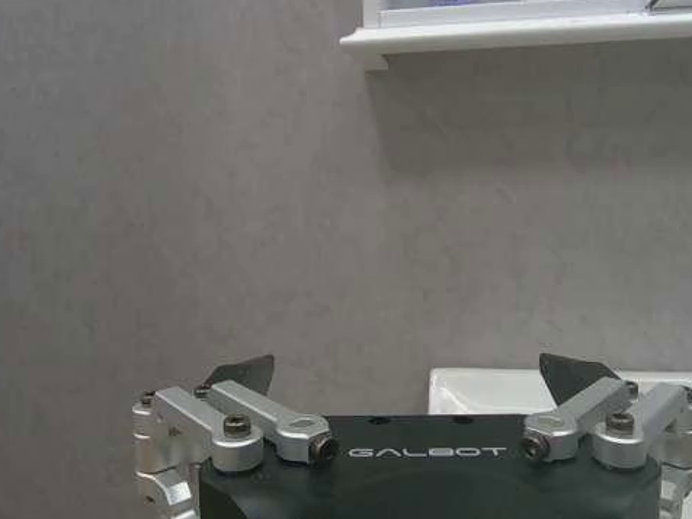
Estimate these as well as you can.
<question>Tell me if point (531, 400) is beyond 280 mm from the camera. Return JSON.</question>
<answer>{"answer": true}</answer>
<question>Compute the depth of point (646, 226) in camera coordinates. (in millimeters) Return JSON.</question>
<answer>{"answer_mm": 634}</answer>
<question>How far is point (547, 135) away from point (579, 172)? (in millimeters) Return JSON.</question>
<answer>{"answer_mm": 56}</answer>
